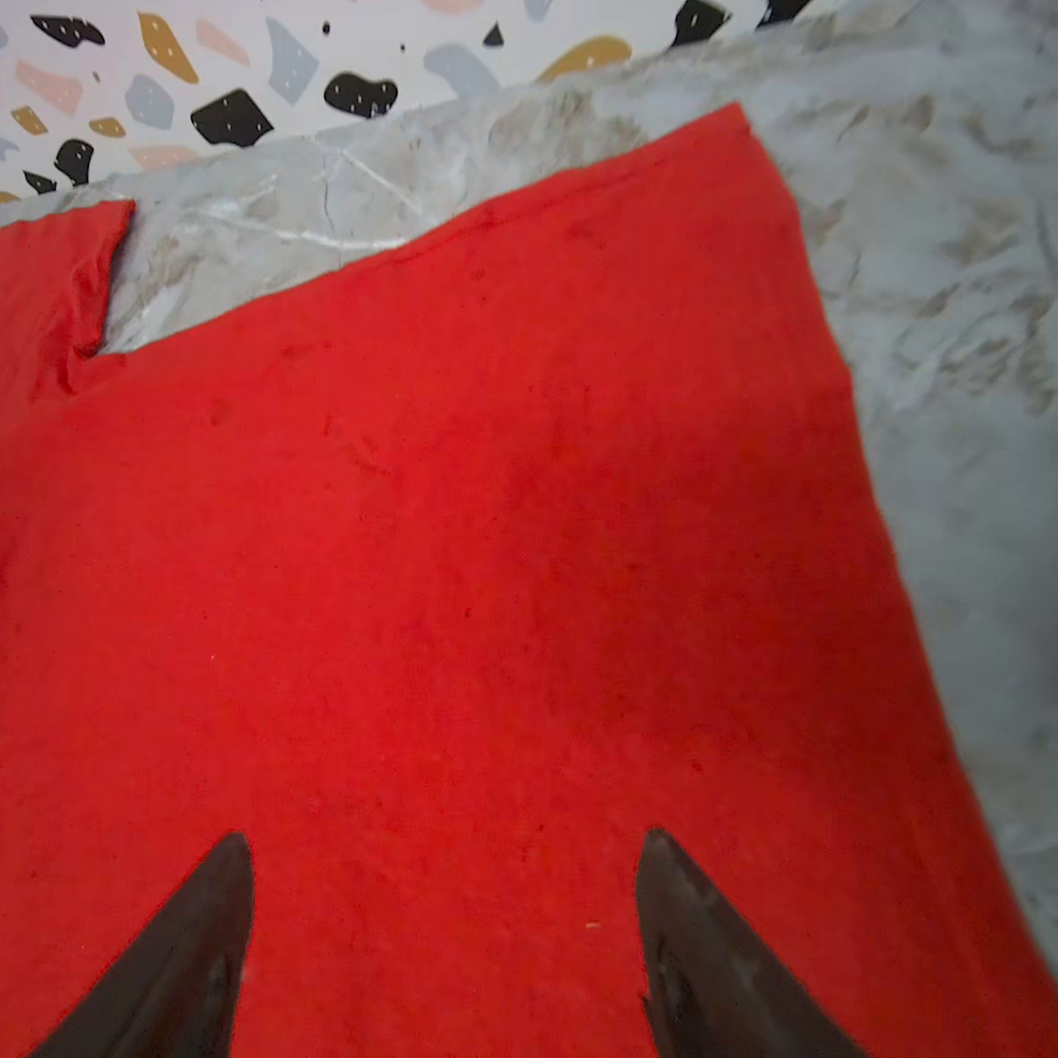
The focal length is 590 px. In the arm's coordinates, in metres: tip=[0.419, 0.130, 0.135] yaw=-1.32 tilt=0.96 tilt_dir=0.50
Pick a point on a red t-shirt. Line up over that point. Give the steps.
Red t-shirt: pixel (419, 578)
Where the gripper would land: (555, 847)
Gap right in the image ≈ -0.046 m
Gap up in the image ≈ 0.090 m
Image right, in the arm's axes = (cos(yaw), sin(yaw)) = (cos(-1.32), sin(-1.32)) = (0.248, -0.969)
Image up, in the arm's axes = (-sin(yaw), cos(yaw)) = (0.969, 0.248)
Move = gap right × image right + gap up × image up = -0.046 × (0.248, -0.969) + 0.090 × (0.969, 0.248) = (0.076, 0.067) m
Target = tip + move = (0.419, 0.130) + (0.076, 0.067) = (0.495, 0.197) m
Length of the move = √(0.076² + 0.067²) = 0.101 m
Lined up before moving (within 0.02 m)? 0.101 ≥ 0.02, so no
